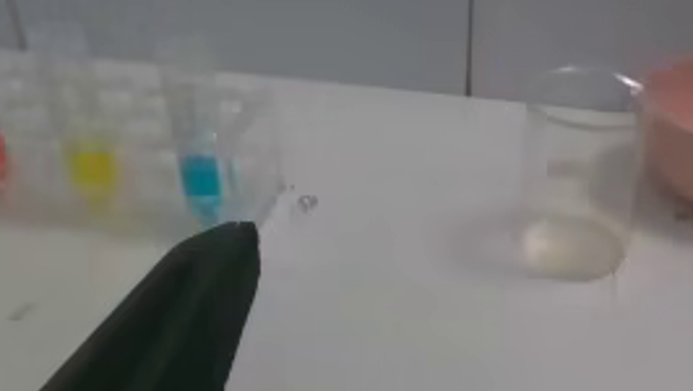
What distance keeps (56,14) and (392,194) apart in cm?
37.3

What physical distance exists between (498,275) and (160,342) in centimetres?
42.6

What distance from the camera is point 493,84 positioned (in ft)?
2.338

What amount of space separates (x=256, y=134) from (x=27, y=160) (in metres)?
0.148

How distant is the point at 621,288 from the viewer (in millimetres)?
490

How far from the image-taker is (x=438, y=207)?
576 millimetres

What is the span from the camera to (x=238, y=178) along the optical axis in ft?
1.799

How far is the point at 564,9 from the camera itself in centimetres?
66.3

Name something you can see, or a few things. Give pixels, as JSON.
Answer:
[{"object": "beaker", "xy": [577, 178]}]

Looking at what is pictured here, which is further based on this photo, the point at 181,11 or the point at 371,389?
the point at 181,11

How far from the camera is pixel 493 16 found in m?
0.682

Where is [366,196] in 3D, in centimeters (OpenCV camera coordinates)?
(1.5, 0.2, 59.0)

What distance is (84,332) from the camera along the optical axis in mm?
488

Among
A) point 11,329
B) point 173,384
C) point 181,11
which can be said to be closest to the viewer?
point 173,384

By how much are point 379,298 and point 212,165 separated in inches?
4.97

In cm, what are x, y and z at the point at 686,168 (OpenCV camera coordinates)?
(22.0, -1.9, 52.8)

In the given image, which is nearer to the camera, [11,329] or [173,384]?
[173,384]

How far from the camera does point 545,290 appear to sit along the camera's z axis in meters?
0.493
